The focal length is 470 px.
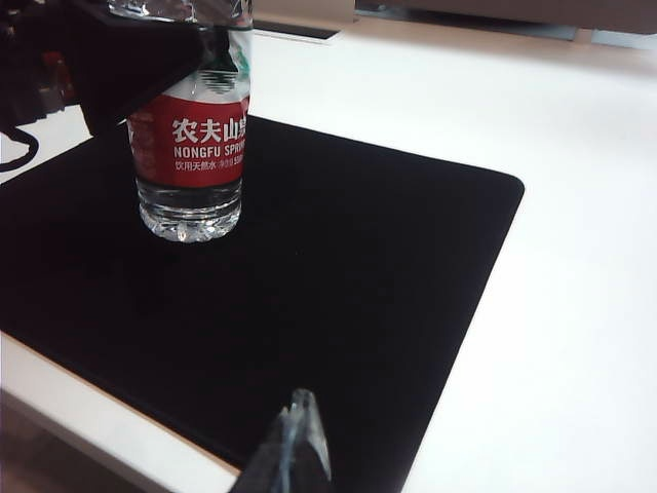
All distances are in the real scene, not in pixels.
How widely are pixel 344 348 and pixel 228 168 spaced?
0.126m

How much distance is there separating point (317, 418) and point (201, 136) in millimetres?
159

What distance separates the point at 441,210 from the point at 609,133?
211 millimetres

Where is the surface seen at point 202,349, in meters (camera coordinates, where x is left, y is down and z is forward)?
(0.068, 0.054, 0.241)

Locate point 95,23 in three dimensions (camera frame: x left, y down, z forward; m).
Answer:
(0.105, -0.098, 0.207)

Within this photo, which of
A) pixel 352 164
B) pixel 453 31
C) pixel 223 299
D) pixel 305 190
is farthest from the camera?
pixel 453 31

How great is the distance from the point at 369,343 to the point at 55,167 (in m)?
0.303

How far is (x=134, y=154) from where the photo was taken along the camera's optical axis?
268 millimetres

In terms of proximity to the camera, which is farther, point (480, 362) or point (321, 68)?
point (321, 68)

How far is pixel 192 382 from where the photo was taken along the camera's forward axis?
226mm

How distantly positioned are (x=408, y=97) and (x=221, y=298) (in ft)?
1.073

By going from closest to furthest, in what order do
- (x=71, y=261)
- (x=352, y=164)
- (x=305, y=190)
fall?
(x=71, y=261)
(x=305, y=190)
(x=352, y=164)

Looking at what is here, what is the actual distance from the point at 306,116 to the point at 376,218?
0.180 metres

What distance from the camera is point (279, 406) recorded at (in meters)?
0.215

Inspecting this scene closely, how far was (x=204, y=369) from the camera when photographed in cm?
23.1

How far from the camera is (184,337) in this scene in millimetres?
247

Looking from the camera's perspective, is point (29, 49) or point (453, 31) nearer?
point (29, 49)

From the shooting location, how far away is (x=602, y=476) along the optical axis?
7.57 inches

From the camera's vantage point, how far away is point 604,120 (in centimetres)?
44.5

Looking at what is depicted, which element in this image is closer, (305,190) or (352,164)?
(305,190)

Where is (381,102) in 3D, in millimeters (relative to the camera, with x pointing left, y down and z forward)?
(-49, -148, 483)

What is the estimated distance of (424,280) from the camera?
27.7 centimetres

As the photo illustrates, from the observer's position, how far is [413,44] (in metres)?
0.625
